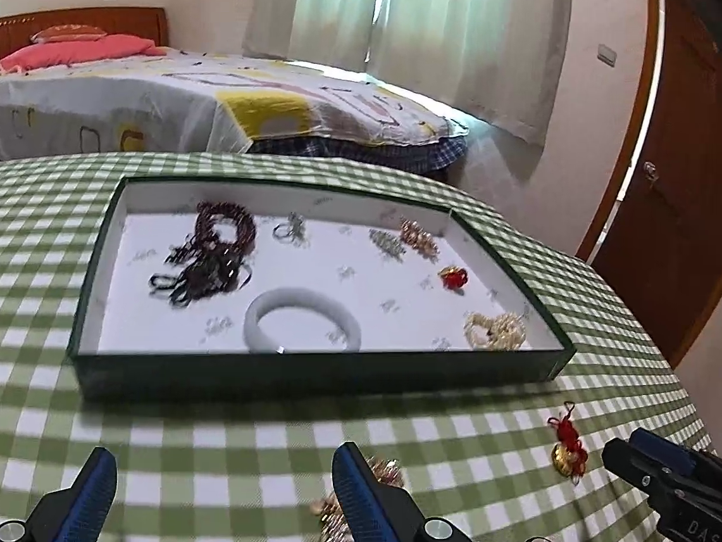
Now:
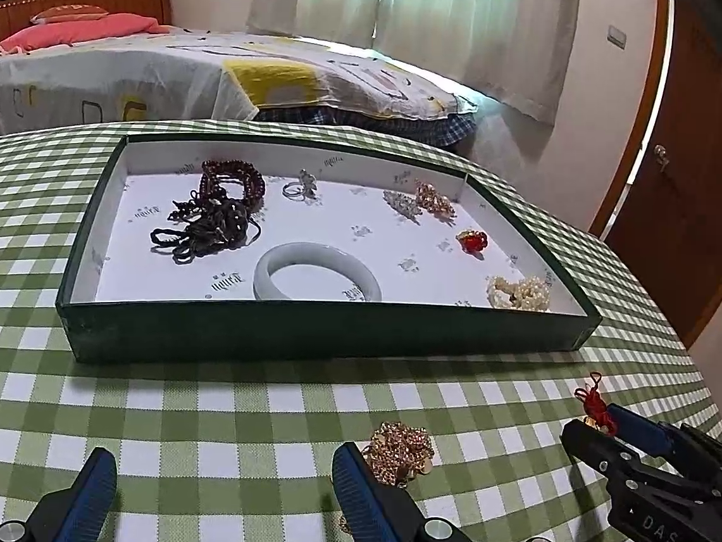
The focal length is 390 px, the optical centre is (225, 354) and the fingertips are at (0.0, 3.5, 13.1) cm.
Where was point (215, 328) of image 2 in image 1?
[209, 375]
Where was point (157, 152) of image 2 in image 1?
[155, 193]
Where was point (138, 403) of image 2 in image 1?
[141, 439]
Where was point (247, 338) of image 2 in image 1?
[238, 383]
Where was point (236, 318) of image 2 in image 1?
[228, 367]
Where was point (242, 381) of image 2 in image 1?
[232, 420]
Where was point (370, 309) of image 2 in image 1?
[349, 357]
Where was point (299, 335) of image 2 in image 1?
[283, 380]
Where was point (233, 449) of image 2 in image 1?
[224, 480]
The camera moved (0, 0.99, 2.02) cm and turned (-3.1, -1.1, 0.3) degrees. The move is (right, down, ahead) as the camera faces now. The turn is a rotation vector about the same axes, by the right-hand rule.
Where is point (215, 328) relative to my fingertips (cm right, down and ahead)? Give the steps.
Same point in image 1: (209, 375)
Lens distortion: small
Corrected for the turn = (209, 375) rotated by (3.1, 1.1, -0.3) degrees = (217, 354)
Parallax in y = 354 - 328 = 26 px
Pixels from centre = 354 - 354 = 0 px
Depth = (focal length * move down - pixels from centre * move ahead) / parallax = (390 * 0.99 - 0 * 2.02) / 26 = (386.1 - 0) / 26 = 386.1 / 26 = 14.9 cm
Right of the camera = (x - centre x) * depth / focal length = (215 - 225) * 14.9 / 390 = -0.4 cm
Down from the camera = (y - centre y) * depth / focal length = (328 - 354) * 14.9 / 390 = -1.0 cm
From the fingertips = (right, down, depth) - fingertips = (-0.4, -1.0, 14.9) - (0.0, 3.5, 13.1) = (-0.4, -4.5, 1.8) cm
Between the fingers? no
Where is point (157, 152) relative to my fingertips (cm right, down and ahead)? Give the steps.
Same point in image 1: (155, 193)
Lens distortion: too large to triangulate
Estimated depth: about 27.8 cm
Right of the camera: about -5.4 cm
Down from the camera: about -16.2 cm
From the fingertips = (right, down, depth) - fingertips = (-5.4, -16.2, 27.8) - (0.0, 3.5, 13.1) = (-5.4, -19.7, 14.7) cm
Between the fingers? no
